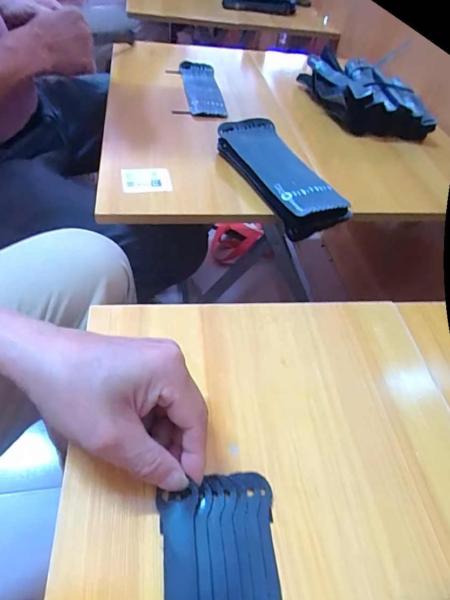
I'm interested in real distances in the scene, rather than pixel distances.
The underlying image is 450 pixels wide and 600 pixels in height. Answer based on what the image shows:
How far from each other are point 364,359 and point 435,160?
1.720ft

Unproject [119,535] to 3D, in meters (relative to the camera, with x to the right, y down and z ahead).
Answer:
(-0.065, 0.144, 0.223)

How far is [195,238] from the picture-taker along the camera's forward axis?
0.56 meters

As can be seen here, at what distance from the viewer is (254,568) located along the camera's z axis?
8.66 inches

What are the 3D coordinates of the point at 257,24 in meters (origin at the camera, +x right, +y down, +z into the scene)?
(0.098, -0.823, 1.086)

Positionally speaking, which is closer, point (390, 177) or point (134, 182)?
point (134, 182)

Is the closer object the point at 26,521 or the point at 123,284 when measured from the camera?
the point at 123,284

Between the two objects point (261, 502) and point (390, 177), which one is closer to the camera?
point (261, 502)

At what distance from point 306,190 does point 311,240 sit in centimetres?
81.8

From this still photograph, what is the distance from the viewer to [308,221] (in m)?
0.44

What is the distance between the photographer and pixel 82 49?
548 mm

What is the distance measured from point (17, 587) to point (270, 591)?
61.5 centimetres

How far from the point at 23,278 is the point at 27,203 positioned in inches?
9.88

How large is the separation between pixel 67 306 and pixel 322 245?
1.04 metres

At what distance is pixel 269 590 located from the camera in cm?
21.4

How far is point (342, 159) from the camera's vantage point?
66.8cm

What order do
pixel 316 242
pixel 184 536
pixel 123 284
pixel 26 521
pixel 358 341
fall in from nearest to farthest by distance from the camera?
pixel 184 536, pixel 358 341, pixel 123 284, pixel 26 521, pixel 316 242

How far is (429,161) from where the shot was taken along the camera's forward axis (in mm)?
675

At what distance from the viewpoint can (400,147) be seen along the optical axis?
63.6 centimetres

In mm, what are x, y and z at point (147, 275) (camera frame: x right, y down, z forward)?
(-123, -39, 577)

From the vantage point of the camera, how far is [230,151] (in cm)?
50.5

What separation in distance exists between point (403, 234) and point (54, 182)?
804mm

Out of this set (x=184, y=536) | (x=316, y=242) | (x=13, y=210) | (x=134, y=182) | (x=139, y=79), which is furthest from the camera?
(x=316, y=242)
